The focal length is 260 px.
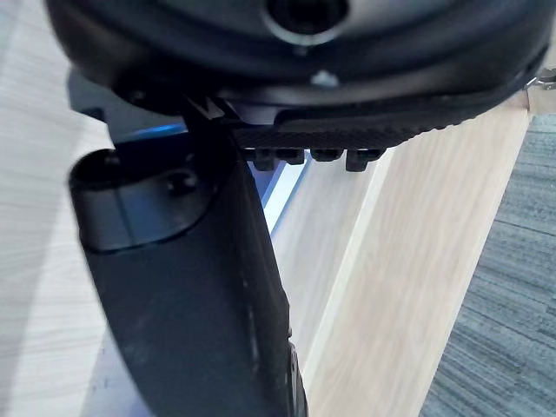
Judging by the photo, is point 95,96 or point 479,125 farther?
point 479,125

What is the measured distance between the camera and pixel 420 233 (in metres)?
0.56

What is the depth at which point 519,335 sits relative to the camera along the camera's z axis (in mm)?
467

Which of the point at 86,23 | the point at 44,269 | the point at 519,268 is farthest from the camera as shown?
the point at 519,268

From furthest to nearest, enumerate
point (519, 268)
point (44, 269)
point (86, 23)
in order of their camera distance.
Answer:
1. point (519, 268)
2. point (44, 269)
3. point (86, 23)

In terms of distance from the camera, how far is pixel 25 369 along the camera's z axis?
0.40 m

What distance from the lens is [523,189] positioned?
0.50m

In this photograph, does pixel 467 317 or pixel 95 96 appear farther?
pixel 467 317

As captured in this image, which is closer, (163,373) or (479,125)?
(163,373)

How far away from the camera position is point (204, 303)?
49 millimetres

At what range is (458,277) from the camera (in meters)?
0.51

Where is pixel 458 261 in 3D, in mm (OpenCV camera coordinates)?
(341, 95, 514)

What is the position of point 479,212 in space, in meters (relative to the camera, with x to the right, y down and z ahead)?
(0.375, -0.002, 0.504)

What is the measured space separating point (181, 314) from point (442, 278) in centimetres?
59.5

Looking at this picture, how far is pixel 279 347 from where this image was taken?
6.5 centimetres

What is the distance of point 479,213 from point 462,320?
21.9cm

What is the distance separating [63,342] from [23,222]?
212 millimetres

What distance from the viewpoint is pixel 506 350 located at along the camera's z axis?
0.48m

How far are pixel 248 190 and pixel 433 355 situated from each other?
614 mm

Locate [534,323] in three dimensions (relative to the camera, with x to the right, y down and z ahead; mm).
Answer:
(442, 193, 455)

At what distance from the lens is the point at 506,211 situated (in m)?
0.51

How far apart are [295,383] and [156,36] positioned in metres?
0.09

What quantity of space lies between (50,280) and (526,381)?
79.9 cm
